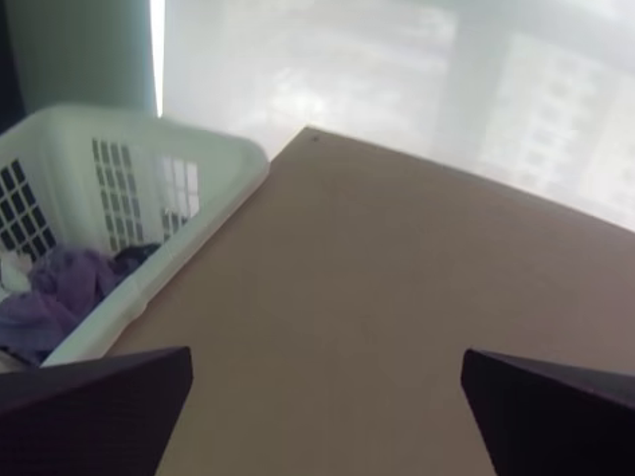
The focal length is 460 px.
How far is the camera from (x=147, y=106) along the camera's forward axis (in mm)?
910

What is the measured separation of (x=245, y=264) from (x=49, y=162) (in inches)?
17.08

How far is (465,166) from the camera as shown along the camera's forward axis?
71.9 centimetres

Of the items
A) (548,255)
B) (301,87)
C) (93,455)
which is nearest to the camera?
(93,455)

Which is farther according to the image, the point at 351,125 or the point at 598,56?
the point at 351,125

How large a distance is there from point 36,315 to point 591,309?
0.505m

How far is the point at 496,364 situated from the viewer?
0.091m

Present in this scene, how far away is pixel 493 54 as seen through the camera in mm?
600

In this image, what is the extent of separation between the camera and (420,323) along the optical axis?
1.129ft

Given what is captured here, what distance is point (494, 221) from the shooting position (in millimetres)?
447

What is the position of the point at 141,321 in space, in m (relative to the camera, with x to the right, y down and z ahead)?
(-0.132, 0.062, 0.326)

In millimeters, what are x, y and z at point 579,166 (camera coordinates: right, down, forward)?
(410, -113, 639)

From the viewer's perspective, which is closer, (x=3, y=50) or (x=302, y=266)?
(x=302, y=266)

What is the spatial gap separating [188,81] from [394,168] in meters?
0.513

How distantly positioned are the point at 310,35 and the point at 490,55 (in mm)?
279

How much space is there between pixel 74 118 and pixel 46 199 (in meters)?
0.135

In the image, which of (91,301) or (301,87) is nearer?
(91,301)

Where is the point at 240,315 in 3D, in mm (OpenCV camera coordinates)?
(-57, 58, 338)

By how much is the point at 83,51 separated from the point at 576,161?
101.0cm

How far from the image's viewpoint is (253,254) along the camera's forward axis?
38.8 cm

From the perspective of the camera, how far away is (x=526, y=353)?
32.6cm

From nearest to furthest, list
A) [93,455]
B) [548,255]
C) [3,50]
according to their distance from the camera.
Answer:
[93,455]
[548,255]
[3,50]

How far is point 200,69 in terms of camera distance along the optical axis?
801 mm
